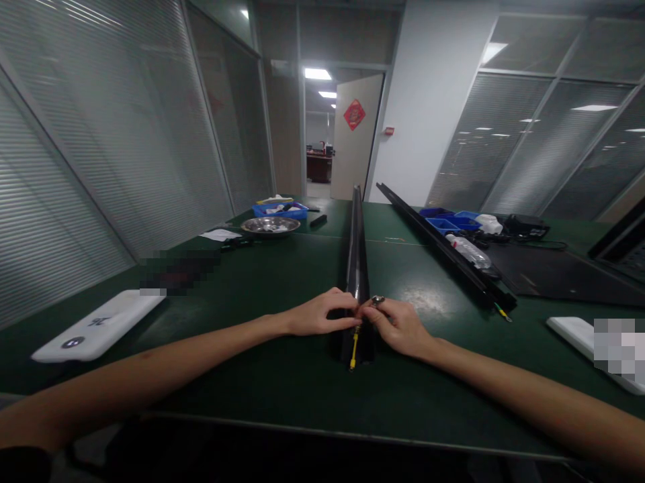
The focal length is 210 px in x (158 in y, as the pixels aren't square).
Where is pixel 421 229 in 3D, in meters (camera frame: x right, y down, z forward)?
(0.411, -0.070, 0.812)

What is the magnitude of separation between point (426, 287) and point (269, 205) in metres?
0.731

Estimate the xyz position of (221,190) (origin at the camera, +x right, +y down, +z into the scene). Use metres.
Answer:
(-1.022, -0.705, 2.361)

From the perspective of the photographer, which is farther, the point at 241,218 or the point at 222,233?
the point at 241,218

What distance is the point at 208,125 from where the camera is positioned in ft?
6.404

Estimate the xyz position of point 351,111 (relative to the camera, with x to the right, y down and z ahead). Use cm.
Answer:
(41.9, -234.3, 278.9)

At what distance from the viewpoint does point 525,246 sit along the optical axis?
0.757 metres

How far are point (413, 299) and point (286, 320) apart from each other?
0.280 metres

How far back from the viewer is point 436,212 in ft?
3.124

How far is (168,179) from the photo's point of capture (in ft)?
6.023

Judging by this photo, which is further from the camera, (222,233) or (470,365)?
(222,233)

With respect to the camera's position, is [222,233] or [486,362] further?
[222,233]

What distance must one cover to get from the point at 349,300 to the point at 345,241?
15.06 inches

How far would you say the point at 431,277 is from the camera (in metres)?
0.544

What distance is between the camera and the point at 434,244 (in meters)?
0.681

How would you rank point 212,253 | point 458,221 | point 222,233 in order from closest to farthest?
point 212,253 < point 222,233 < point 458,221

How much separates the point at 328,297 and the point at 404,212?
33.22 inches

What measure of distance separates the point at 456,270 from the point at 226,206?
8.106 feet

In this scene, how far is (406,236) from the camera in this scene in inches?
31.26

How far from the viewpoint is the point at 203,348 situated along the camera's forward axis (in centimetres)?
29.5

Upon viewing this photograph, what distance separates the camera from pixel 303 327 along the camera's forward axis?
32.7cm

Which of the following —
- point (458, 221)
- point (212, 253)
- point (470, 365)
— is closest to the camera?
point (470, 365)

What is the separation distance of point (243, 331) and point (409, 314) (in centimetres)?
24.5
